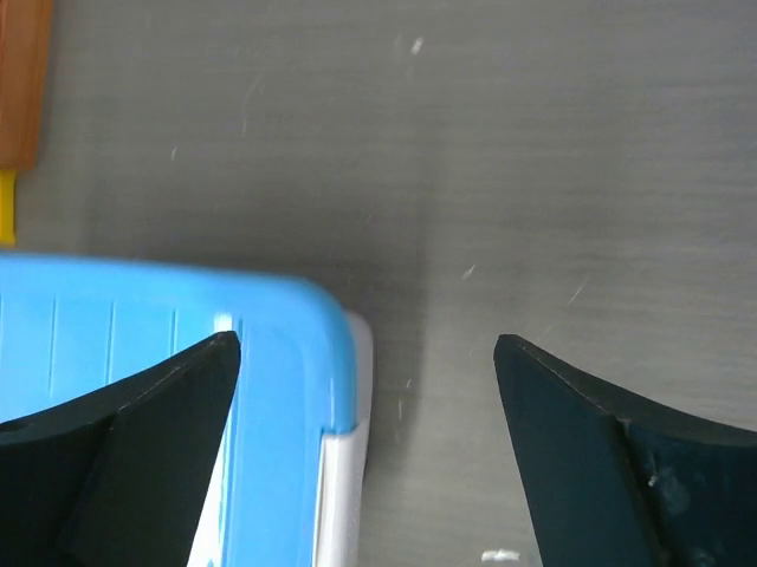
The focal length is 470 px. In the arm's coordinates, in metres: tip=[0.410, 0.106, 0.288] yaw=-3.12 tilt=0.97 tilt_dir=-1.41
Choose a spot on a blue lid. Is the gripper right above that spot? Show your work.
Blue lid: pixel (85, 324)
Going straight down, the gripper lands at: (430, 332)
Gap right in the image ≈ -0.189 m
Gap up in the image ≈ 0.007 m
Image right, in the arm's axes = (cos(yaw), sin(yaw)) = (cos(-3.12), sin(-3.12)) = (-1.000, -0.022)
Image up, in the arm's axes = (-sin(yaw), cos(yaw)) = (0.022, -1.000)
Move = gap right × image right + gap up × image up = -0.189 × (-1.000, -0.022) + 0.007 × (0.022, -1.000) = (0.189, -0.003) m
Target = tip + move = (0.410, 0.106) + (0.189, -0.003) = (0.599, 0.103) m
Distance to move = √(0.189² + (-0.003)²) = 0.189 m
Lined up (within 0.02 m)? 0.189 ≥ 0.02, so no
